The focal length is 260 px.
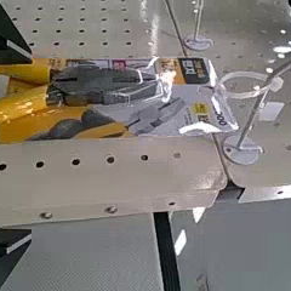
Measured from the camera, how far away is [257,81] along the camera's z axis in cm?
30.1

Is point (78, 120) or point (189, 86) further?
point (189, 86)

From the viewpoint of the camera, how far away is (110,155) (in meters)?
0.227

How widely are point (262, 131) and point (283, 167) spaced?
0.140 feet

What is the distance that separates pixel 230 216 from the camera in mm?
239

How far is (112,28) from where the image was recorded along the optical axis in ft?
1.147

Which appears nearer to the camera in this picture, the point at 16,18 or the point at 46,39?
the point at 46,39

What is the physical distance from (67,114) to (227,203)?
0.170 meters

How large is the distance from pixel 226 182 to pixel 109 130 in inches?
4.67

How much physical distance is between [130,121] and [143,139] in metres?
0.090

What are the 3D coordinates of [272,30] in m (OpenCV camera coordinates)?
(0.183, -0.166, 0.371)

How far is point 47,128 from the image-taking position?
0.465 feet

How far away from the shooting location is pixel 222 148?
0.786 feet

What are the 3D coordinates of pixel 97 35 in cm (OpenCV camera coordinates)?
(-6.1, -14.0, 33.7)

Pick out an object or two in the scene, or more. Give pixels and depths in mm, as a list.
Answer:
- pliers (78, 91): 147 mm

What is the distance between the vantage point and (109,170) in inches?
8.61

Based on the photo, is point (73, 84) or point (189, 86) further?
point (189, 86)

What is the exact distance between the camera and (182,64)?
0.185 meters
